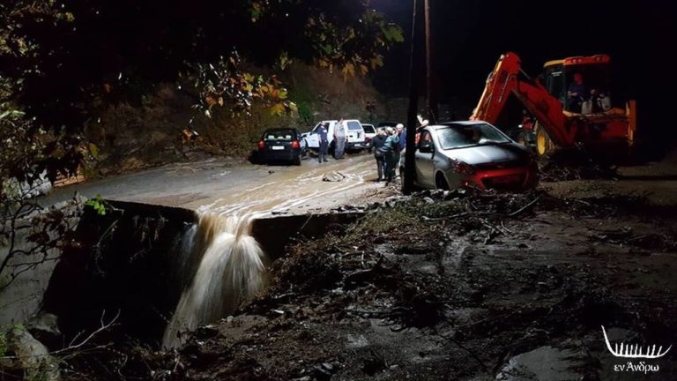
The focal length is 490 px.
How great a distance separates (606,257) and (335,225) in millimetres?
4997

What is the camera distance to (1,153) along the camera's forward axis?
6.24m

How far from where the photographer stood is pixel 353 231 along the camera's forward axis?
9016 mm

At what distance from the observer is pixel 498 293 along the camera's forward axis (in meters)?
5.46

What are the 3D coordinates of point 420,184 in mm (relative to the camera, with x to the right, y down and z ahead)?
(2051, -143, 12219)

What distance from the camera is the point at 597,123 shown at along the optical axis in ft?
47.9

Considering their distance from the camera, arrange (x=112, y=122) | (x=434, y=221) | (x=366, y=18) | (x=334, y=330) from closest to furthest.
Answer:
(x=366, y=18) < (x=334, y=330) < (x=434, y=221) < (x=112, y=122)

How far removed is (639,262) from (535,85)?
905 cm

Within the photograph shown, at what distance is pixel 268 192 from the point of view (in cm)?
1548

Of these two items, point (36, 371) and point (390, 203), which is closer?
point (36, 371)

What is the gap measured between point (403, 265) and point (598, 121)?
11068 millimetres

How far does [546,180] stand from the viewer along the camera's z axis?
13.5 m

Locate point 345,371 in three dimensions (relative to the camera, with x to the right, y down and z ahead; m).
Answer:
(0.06, 1.54, 4.17)

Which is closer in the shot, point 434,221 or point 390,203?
point 434,221

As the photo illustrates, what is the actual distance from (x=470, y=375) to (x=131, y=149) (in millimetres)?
22752

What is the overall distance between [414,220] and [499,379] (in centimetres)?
502

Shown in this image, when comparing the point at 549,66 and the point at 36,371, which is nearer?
the point at 36,371

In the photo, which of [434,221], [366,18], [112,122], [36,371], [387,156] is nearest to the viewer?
[366,18]

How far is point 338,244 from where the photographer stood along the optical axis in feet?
25.1

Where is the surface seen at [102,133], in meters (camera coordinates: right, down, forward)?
(-1.73, -0.42, 3.61)

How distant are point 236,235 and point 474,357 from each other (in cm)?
773

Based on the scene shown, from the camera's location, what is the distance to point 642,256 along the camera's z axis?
6316mm

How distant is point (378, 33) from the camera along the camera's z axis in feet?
13.7
